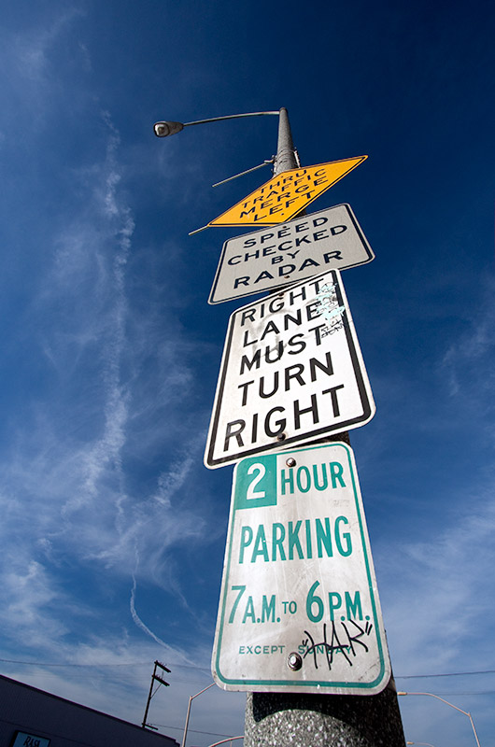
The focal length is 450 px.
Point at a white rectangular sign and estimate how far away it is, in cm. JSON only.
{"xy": [300, 579], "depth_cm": 83.3}
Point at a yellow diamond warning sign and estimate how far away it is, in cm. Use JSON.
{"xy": [287, 195], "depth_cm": 225.0}
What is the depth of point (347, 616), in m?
0.761
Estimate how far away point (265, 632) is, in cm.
80.3
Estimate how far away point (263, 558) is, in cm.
89.5
